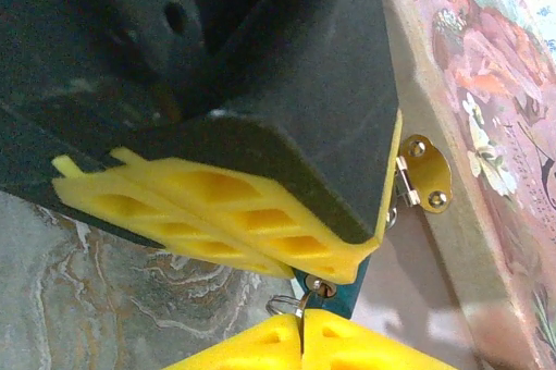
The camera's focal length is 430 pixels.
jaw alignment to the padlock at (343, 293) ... right: 1.0cm; up: 0.1cm
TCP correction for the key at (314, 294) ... right: 0.3cm; up: 0.1cm
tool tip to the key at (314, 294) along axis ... 1.2cm
